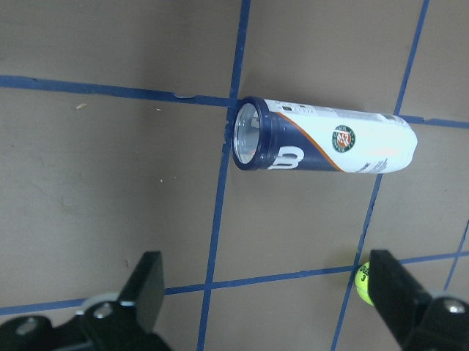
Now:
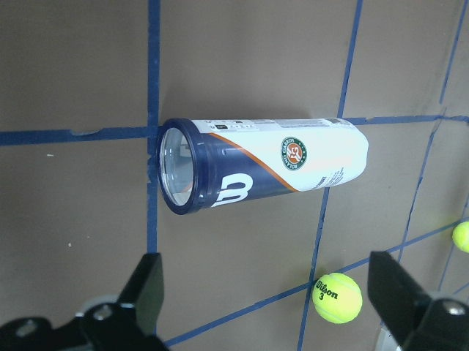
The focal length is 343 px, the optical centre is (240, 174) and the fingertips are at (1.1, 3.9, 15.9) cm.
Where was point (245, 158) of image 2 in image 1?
[300, 135]
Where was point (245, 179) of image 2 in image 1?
[297, 152]
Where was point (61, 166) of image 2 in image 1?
[164, 119]
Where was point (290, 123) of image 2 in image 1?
[346, 114]
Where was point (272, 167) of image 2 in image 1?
[322, 146]
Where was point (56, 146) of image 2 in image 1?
[163, 103]
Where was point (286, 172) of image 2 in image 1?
[334, 153]
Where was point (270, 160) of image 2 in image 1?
[321, 141]
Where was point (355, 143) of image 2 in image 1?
[404, 140]
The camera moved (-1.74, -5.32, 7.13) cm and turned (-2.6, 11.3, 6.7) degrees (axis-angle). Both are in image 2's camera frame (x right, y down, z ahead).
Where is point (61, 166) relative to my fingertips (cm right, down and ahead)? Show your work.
In image 1: (164, 119)
Lens distortion: small
Without the rotation = (164, 119) rotated by (2.6, -11.3, -6.7) degrees = (80, 113)
Parallax in y = 113 − 166 = -53 px
Pixels from centre = 113 − 174 = -61 px
Depth = (focal length × move down − pixels from centre × move ahead) / parallax = (343 × (-5.32) − (-61) × 7.13) / (-53) = (-1824.76 − (-434.93)) / (-53) = -1389.83 / (-53) = 26.2 cm
Right of the camera = (x − centre x) × depth / focal length = (61 − 240) × 26.2 / 343 = -13.7 cm
Down from the camera = (y − centre y) × depth / focal length = (166 − 174) × 26.2 / 343 = -0.6 cm
From the fingertips = (right, down, depth) − fingertips = (-13.7, -0.6, 26.2) − (1.1, 3.9, 15.9) = (-14.8, -4.5, 10.3) cm
Between the fingers? no
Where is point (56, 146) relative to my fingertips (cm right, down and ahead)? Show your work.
In image 1: (163, 103)
Lens distortion: small
Without the rotation = (163, 103) rotated by (2.6, -11.3, -6.7) degrees = (77, 95)
Parallax in y = 95 − 146 = -51 px
Pixels from centre = 95 − 174 = -79 px
Depth = (focal length × move down − pixels from centre × move ahead) / parallax = (343 × (-5.32) − (-79) × 7.13) / (-51) = (-1824.76 − (-563.27)) / (-51) = -1261.49 / (-51) = 24.7 cm
Right of the camera = (x − centre x) × depth / focal length = (56 − 240) × 24.7 / 343 = -13.3 cm
Down from the camera = (y − centre y) × depth / focal length = (146 − 174) × 24.7 / 343 = -2.0 cm
From the fingertips = (right, down, depth) − fingertips = (-13.3, -2.0, 24.7) − (1.1, 3.9, 15.9) = (-14.4, -5.9, 8.8) cm
Between the fingers? no
